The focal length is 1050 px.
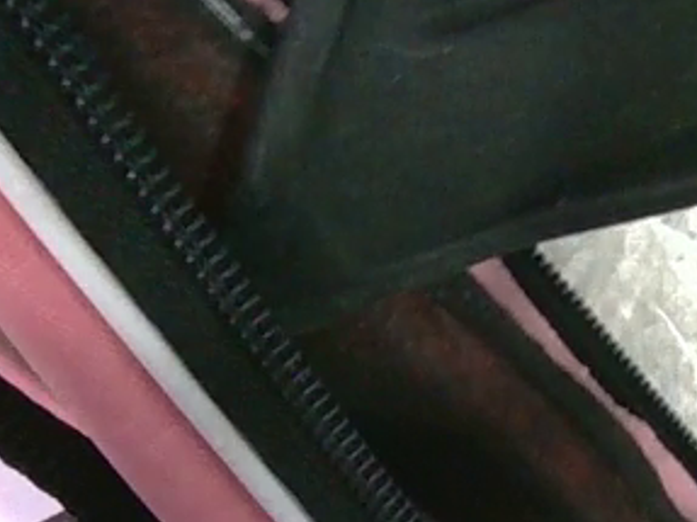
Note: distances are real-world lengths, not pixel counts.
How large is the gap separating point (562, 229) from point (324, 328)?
0.031m

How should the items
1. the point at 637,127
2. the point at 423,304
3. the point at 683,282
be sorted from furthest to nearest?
the point at 683,282
the point at 423,304
the point at 637,127

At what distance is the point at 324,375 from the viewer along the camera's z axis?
0.117 metres

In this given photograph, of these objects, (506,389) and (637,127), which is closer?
(637,127)

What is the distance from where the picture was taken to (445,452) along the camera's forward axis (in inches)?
4.76

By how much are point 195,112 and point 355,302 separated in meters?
0.023

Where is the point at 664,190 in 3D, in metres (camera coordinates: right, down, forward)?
(0.028, -0.006, 0.093)

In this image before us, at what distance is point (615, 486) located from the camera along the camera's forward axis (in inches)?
4.91

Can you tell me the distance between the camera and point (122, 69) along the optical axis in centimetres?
9.9

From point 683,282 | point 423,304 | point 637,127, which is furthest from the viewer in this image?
point 683,282

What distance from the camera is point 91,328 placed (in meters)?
0.099

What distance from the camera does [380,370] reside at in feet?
0.386

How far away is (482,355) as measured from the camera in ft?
0.389

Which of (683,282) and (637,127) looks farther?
(683,282)

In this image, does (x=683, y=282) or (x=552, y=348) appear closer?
(x=552, y=348)

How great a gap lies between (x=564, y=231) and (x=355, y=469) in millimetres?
31

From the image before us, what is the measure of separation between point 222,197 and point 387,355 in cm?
2.7

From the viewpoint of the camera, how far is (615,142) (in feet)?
0.312

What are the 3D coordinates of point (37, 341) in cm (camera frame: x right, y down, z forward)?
(-2.8, 0.8, 10.1)

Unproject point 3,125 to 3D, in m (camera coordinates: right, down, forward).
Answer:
(-0.028, -0.011, 0.094)

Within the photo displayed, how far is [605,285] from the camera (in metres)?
0.284
